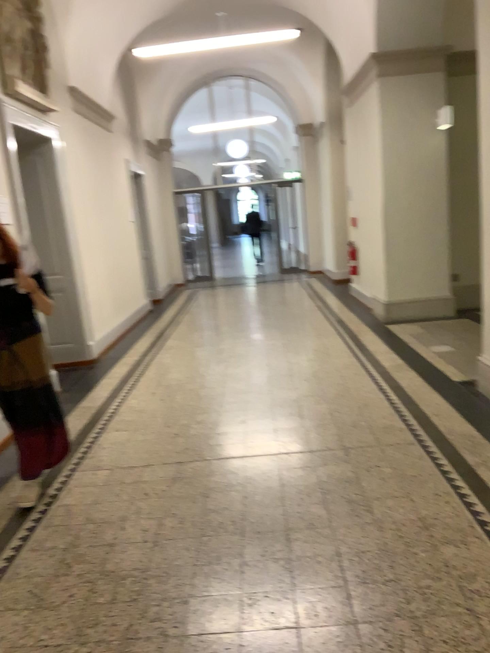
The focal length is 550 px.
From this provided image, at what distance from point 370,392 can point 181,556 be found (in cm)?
221

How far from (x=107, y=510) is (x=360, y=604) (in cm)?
139

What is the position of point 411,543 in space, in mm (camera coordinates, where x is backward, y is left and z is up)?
(-2291, -690, -915)

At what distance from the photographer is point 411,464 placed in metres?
2.95

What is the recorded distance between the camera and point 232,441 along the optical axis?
139 inches

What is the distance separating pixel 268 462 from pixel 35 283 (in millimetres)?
1675

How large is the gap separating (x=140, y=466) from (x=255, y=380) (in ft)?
5.58

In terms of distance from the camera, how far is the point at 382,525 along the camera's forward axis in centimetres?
244

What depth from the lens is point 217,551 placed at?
2367 millimetres

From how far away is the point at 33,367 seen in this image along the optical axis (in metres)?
3.07

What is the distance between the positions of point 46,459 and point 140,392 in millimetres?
1656

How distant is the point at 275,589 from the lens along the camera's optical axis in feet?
6.88

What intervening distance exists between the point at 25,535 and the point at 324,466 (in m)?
1.57

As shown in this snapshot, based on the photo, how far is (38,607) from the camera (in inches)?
84.3

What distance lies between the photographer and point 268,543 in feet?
7.84

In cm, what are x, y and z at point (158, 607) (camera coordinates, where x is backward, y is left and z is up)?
(-206, 33, -106)

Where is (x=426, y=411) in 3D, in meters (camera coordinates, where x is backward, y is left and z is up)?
(-3.66, -1.20, -0.58)

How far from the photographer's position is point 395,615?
6.27 ft
